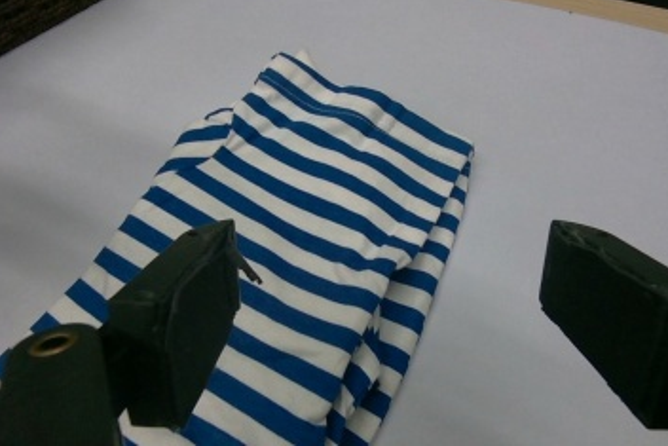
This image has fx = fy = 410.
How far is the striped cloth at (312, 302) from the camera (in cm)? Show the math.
Real size ≈ 15.0 cm
Endpoints: (153, 180), (403, 373)
Apparent size = √((403 − 153)² + (373 − 180)²) = 316 px
Distance from the camera = focal length × real size / apparent size = 410 × 15.0 / 316 = 19.5 cm
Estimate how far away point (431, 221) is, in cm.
20.6
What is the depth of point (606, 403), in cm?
16.9
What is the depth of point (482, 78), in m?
0.291
